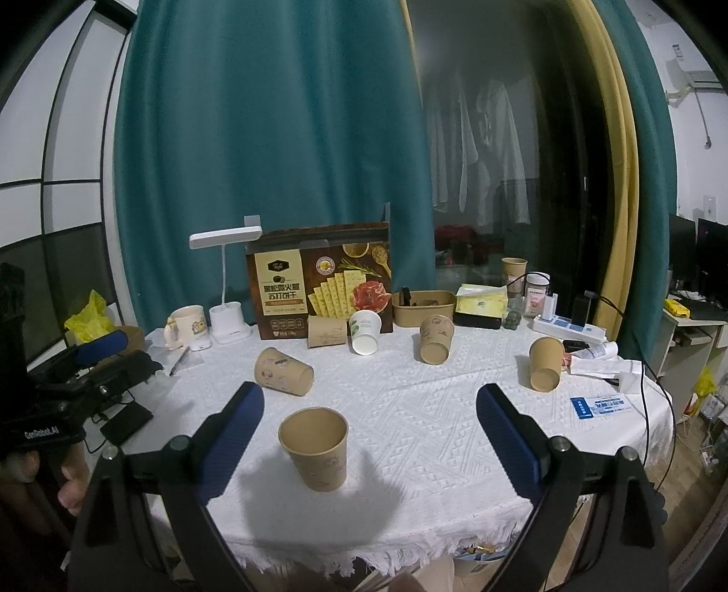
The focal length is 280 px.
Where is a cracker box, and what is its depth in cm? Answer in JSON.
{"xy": [332, 272], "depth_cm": 61.2}
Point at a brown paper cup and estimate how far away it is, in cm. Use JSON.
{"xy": [312, 434], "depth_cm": 29.8}
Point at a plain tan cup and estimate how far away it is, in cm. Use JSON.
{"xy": [547, 350], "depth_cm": 39.8}
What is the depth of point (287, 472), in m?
0.294
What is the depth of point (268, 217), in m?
0.671
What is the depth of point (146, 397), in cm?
40.3
